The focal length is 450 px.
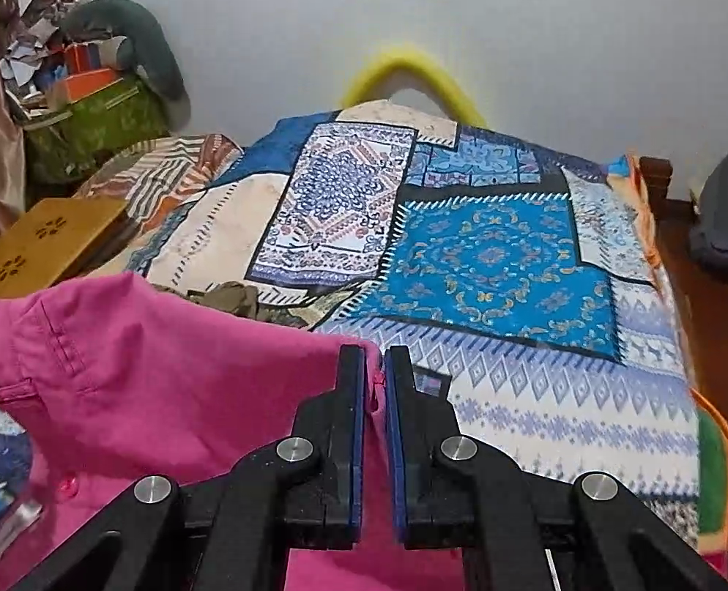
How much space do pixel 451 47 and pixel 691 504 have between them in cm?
135.8

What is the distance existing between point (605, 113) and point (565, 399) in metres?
1.271

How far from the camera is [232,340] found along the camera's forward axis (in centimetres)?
15.9

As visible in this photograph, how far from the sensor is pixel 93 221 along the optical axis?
0.789 metres

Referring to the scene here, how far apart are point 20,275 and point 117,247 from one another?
0.224m

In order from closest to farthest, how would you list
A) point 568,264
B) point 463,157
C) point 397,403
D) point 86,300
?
point 397,403
point 86,300
point 568,264
point 463,157

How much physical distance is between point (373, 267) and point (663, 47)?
1.248 m

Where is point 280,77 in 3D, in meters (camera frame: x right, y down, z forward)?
(-0.299, -0.767, 1.461)

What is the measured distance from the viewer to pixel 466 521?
70mm

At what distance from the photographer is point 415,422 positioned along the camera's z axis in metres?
0.095

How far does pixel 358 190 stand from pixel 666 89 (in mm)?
1190

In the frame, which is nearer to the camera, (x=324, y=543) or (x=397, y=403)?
(x=324, y=543)

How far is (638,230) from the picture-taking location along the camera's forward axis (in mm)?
478

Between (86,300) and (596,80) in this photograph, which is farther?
(596,80)

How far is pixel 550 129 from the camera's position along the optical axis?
132.6 cm

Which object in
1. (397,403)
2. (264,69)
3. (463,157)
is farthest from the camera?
(264,69)

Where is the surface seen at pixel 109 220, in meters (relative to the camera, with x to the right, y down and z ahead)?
(-0.506, -0.139, 0.790)

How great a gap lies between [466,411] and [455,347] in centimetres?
5.6

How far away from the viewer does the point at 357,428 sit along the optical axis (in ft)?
0.305

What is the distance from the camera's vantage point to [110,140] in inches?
54.78

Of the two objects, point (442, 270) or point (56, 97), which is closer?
point (442, 270)

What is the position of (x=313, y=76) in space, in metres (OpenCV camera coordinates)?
(-0.176, -0.752, 1.429)

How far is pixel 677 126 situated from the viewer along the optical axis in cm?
115.8
